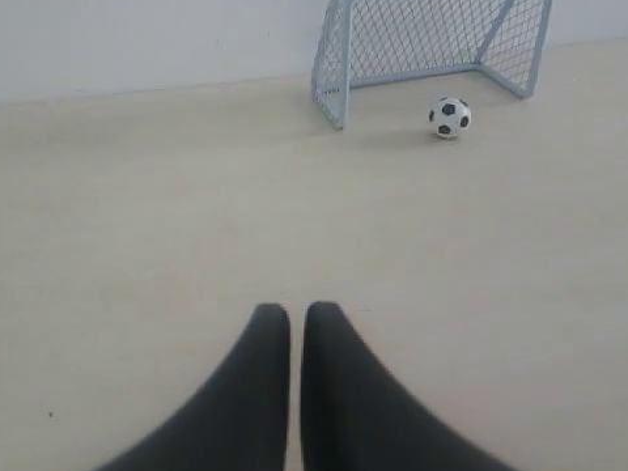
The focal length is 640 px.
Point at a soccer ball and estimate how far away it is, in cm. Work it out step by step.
Position in the image: (450, 114)
Edges: (428, 117), (471, 117)
Span in the image = 471 − 428 = 43 px
Actual span ≈ 3.7 cm
Distance = focal length × actual span / span in the image = 640 × 3.7 / 43 = 55.1 cm
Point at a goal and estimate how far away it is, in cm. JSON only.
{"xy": [389, 32], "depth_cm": 65.1}
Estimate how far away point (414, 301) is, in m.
0.389
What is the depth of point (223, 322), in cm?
37.7
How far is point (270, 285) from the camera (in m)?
0.404
